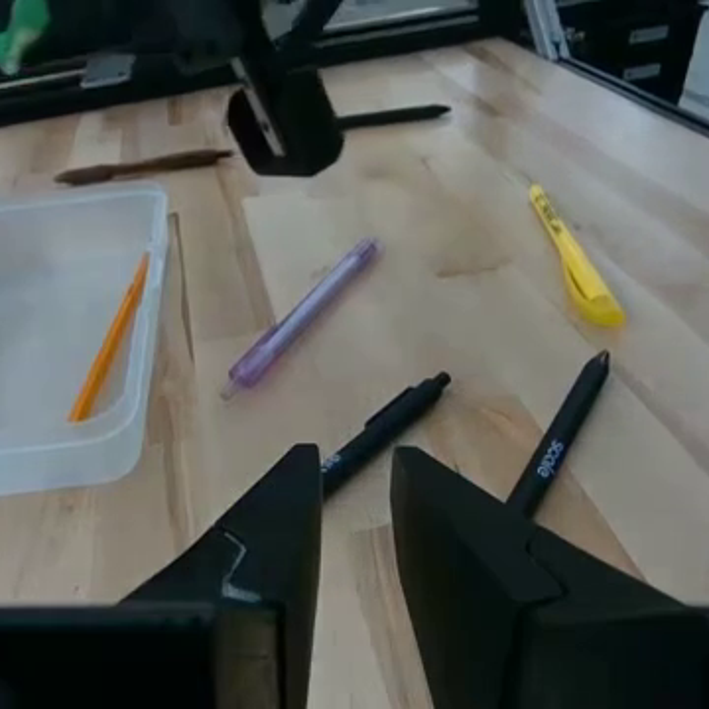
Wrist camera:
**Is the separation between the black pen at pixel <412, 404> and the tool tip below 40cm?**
Yes.

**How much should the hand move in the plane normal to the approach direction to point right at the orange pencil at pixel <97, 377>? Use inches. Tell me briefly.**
It's 4in left and 2in down in the gripper's frame.

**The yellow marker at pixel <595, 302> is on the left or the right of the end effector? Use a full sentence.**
Horizontally, the yellow marker at pixel <595, 302> is offset from the gripper to the right.

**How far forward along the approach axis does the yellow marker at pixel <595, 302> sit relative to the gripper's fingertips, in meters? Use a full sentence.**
The gripper's remaining advance to be level with the yellow marker at pixel <595, 302> is 0.20m.

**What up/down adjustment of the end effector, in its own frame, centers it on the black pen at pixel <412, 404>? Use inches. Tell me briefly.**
Move 2in down.

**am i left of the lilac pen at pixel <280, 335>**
No.

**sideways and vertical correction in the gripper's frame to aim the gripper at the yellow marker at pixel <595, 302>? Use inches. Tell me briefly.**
Shift 5in right and 1in down.

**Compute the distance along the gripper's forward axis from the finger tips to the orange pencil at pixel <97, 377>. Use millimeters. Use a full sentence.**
The approach depth from the fingertips to the orange pencil at pixel <97, 377> is about 190mm.

